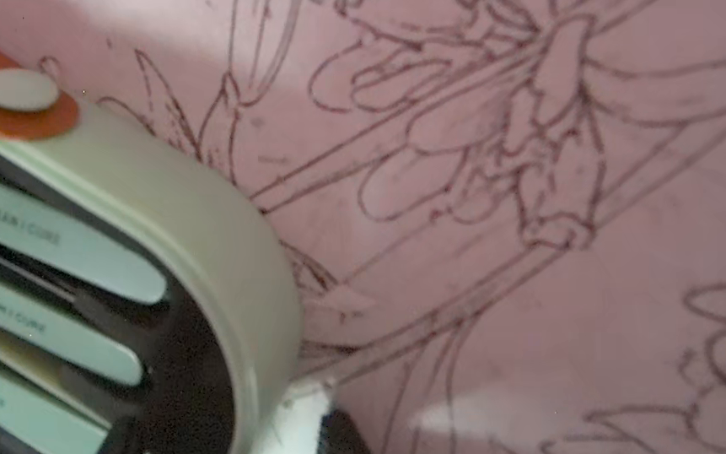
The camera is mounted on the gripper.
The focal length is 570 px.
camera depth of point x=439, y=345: 92 mm.
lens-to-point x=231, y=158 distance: 88 mm.
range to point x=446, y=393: 95 mm.
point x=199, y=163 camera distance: 89 mm.
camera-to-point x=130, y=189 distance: 78 mm.
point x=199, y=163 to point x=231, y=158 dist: 6 mm.
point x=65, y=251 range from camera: 85 mm.
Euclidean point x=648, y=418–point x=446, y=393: 25 mm.
